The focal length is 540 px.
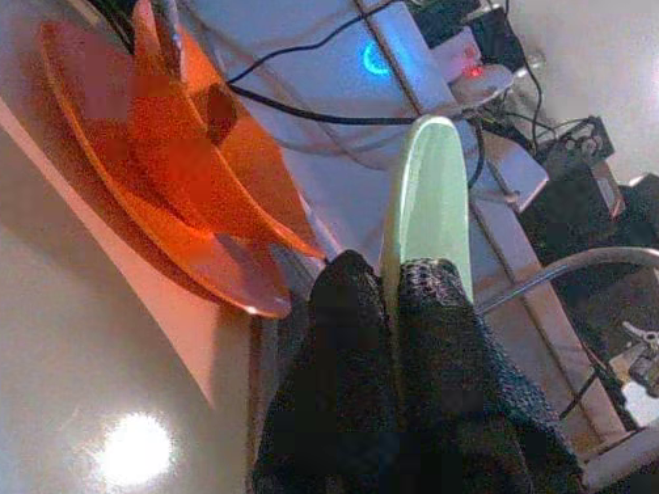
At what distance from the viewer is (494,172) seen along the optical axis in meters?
0.566

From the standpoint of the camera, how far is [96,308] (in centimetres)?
20.1

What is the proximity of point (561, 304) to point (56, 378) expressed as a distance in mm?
593

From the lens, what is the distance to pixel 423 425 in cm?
6.1

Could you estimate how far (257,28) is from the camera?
509 millimetres

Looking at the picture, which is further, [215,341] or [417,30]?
[417,30]

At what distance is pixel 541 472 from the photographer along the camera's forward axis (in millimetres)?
60

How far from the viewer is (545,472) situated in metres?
0.060

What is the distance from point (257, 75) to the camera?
530mm

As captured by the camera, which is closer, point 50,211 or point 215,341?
point 50,211

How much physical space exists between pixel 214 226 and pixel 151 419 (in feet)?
0.497

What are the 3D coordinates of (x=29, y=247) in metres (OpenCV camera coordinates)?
(-0.106, 0.000, 0.187)

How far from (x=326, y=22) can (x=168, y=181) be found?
29.5 cm

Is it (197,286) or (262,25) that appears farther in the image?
(262,25)

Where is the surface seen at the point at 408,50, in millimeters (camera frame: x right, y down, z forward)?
(77, -193, 519)

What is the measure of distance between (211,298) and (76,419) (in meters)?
0.143

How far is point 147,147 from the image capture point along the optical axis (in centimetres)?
29.2

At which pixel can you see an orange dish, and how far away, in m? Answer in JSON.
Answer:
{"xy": [180, 177], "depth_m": 0.291}
